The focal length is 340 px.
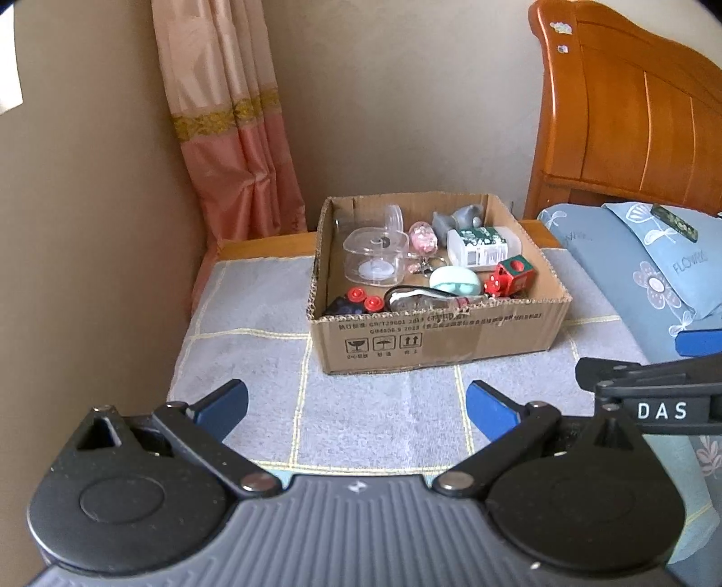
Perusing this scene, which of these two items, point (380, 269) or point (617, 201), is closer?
point (380, 269)

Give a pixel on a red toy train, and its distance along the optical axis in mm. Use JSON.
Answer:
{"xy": [510, 276], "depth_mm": 327}

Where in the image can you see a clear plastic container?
(375,260)

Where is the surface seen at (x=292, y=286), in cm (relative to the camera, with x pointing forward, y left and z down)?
(42.8, 8.3, -2.3)

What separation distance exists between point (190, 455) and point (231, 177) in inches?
28.02

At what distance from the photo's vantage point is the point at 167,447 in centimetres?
7.9

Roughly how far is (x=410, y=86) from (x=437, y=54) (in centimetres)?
12.8

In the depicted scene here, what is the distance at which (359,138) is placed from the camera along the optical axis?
0.902m

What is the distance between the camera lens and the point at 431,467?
0.255m

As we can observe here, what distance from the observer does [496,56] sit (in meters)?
0.695

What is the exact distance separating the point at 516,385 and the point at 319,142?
0.870 metres

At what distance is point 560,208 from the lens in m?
0.765

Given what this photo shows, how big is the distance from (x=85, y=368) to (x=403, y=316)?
0.480 m

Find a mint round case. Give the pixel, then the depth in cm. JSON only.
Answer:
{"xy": [454, 280], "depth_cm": 36.4}

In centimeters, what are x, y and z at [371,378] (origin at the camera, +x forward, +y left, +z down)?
(32.6, -1.4, 7.3)

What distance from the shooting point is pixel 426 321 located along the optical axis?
0.283 meters

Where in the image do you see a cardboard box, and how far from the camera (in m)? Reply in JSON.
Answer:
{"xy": [442, 339], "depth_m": 0.301}

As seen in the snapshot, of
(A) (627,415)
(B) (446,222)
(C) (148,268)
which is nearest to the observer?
(A) (627,415)

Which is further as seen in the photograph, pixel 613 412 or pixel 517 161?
pixel 517 161

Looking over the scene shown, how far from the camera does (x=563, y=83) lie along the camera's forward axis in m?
0.595

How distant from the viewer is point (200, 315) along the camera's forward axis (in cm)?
40.0

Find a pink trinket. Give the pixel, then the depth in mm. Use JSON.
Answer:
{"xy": [423, 237], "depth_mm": 437}

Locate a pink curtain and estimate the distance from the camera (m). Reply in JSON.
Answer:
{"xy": [226, 127], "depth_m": 0.561}
